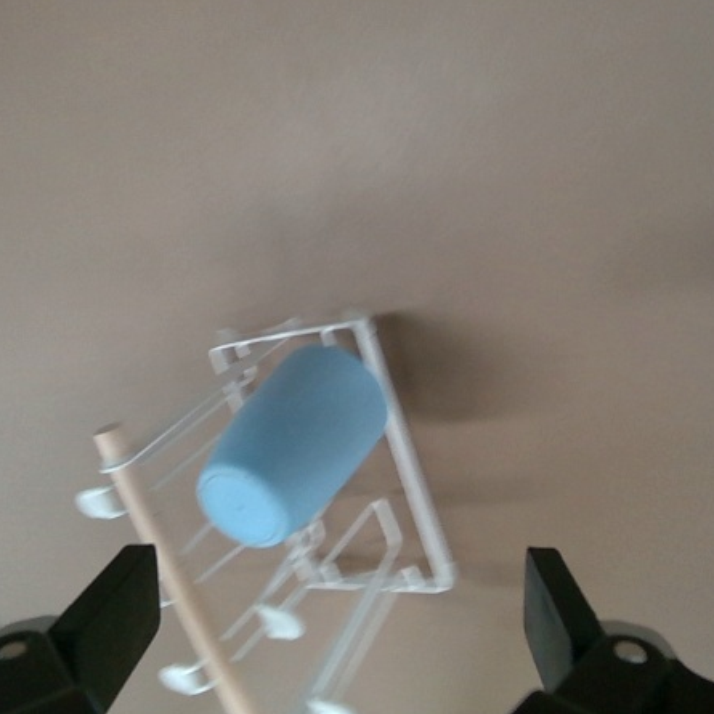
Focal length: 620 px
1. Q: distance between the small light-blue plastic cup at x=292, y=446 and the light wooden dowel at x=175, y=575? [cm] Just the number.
9.9
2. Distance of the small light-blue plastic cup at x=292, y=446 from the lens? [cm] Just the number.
31.2
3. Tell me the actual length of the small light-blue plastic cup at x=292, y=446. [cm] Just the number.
12.5
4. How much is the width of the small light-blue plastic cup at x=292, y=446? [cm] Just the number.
6.9
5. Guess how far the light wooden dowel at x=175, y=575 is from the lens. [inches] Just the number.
13.0
